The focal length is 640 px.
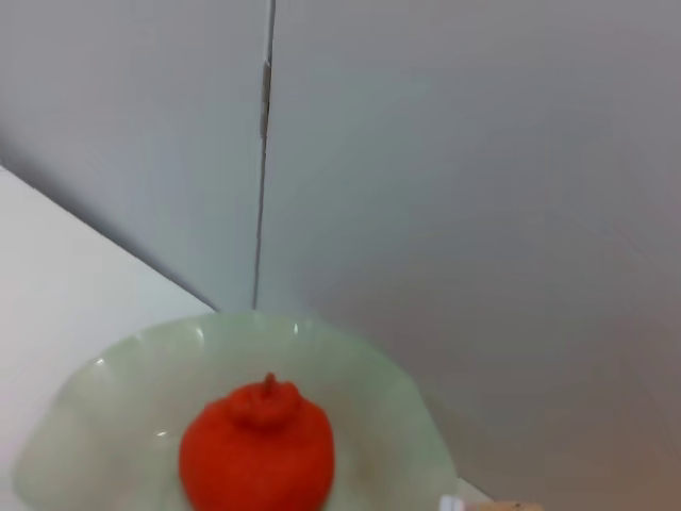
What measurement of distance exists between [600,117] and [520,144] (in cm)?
3.7

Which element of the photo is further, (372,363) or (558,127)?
(372,363)

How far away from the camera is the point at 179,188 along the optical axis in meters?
0.487

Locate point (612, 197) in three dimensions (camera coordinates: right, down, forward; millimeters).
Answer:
(112, -25, 275)

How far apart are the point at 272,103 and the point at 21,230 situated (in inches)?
12.08

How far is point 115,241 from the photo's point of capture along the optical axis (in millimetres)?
585

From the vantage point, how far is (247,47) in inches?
15.14

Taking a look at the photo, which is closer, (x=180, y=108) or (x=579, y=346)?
(x=579, y=346)

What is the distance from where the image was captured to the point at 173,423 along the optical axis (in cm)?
39.6

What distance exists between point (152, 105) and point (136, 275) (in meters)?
0.145

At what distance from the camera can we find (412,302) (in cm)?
37.4

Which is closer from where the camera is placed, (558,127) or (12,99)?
(558,127)

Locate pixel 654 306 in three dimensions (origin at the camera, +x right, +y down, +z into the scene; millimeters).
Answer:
(133, 21, 282)

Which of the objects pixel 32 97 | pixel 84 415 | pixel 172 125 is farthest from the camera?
pixel 32 97

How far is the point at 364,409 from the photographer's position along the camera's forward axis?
0.397 m

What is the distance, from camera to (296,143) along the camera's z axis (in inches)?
15.23

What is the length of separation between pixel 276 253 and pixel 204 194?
76mm

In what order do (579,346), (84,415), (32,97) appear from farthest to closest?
(32,97), (84,415), (579,346)

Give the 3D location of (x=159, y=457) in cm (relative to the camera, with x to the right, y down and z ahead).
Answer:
(-11.1, 11.7, 38.1)

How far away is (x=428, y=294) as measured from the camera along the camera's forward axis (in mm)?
363

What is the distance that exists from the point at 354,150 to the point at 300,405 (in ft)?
0.472

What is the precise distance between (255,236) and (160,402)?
126mm

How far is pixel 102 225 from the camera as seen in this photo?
23.31 inches
